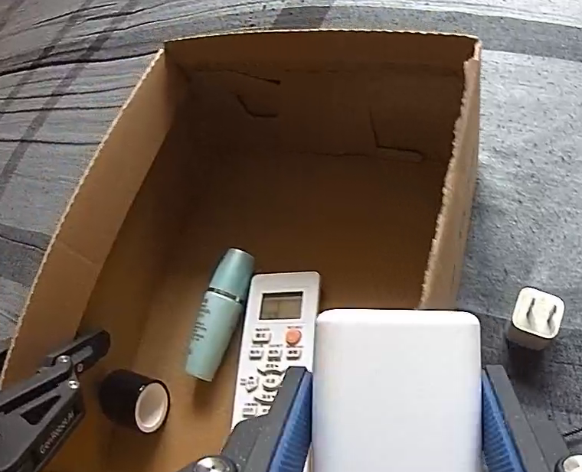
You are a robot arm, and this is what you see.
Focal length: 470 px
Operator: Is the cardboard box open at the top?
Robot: Yes, the cardboard box is open at the top.
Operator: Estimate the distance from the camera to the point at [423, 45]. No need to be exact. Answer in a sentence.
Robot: The camera is separated from the point at [423, 45] by 24 cm.
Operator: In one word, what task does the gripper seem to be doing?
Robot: Packing
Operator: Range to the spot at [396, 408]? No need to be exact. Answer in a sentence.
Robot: From the viewpoint of this photo, the spot at [396, 408] is 10 cm away.
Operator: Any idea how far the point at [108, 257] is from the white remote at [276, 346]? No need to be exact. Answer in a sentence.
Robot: The 3D distance between the point at [108, 257] and the white remote at [276, 346] comes to 13 cm.
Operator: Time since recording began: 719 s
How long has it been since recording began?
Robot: 719 seconds
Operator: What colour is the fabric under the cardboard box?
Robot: The fabric under the box is grey.
